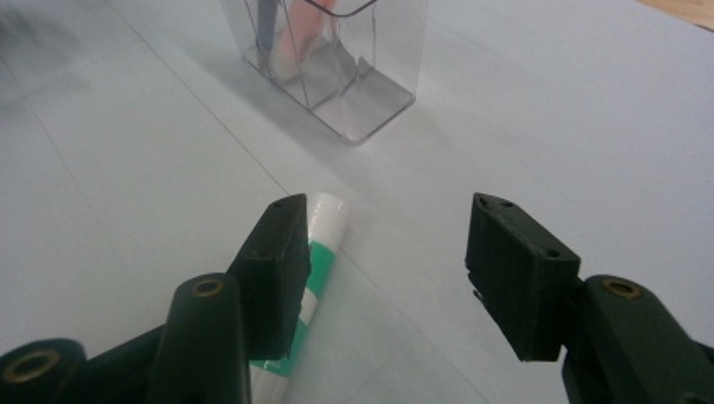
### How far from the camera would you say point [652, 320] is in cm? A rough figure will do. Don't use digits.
Six centimetres.

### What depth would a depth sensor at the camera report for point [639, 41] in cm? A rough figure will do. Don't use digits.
Twenty-six centimetres.

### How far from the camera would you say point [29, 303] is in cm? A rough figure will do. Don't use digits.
Nineteen centimetres.

